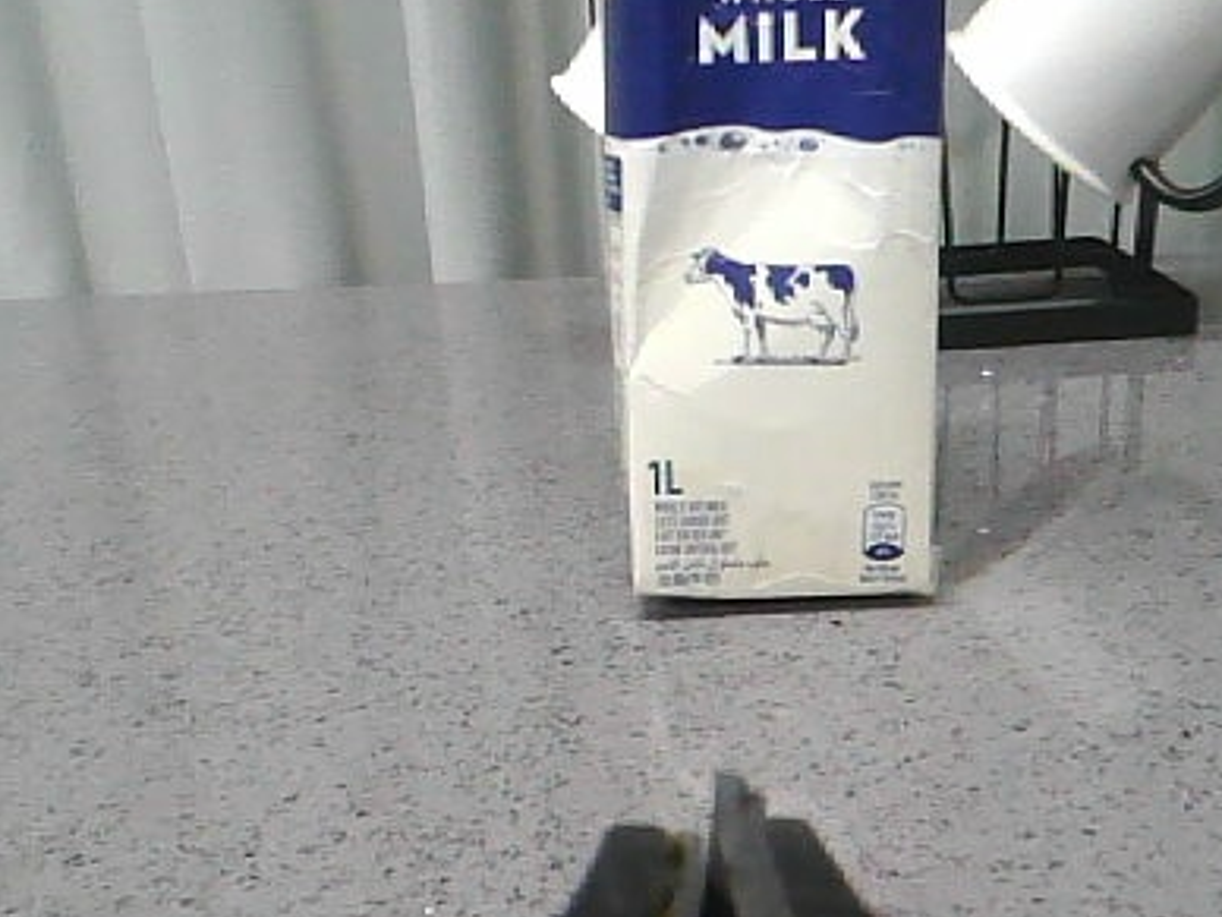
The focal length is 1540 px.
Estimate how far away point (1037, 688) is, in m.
0.338
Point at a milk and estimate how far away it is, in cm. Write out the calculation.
Location: (773, 149)
Opposite edges: (609, 239), (936, 239)
Size in the image = 936 - 609 = 327 px
Actual size: about 7.3 cm
Depth = focal length * actual size / size in the image = 1540 * 7.3 / 327 = 34.4 cm
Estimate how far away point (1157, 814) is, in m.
0.288
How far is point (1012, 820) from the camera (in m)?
0.289
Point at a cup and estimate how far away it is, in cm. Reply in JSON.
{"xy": [1122, 23], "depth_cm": 52.8}
